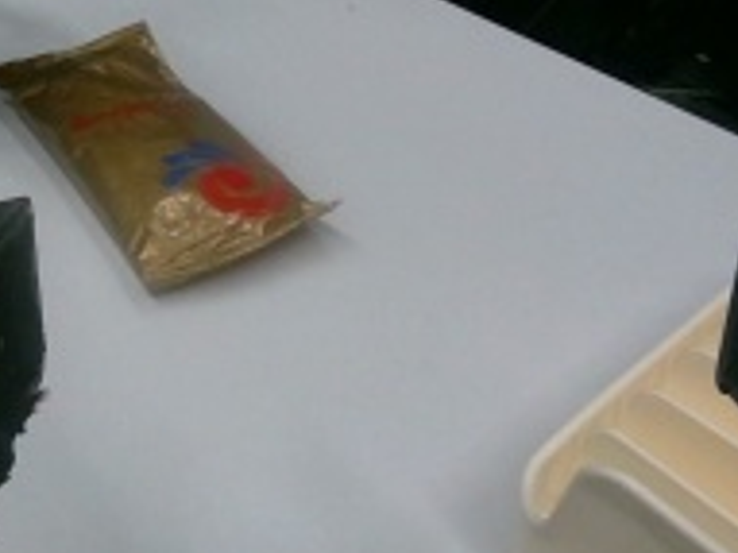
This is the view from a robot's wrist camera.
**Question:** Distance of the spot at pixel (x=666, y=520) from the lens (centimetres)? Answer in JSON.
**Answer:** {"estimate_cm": 19}

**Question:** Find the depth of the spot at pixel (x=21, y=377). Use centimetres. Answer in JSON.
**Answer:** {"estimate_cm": 9}

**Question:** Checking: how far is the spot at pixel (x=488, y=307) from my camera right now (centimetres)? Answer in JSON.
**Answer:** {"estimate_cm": 37}

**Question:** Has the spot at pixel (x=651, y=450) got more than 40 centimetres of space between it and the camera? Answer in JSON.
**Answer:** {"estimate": false}

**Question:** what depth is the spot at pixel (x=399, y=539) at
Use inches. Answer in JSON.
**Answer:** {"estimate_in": 11}

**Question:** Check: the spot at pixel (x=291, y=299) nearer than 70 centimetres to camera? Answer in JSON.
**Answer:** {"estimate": true}

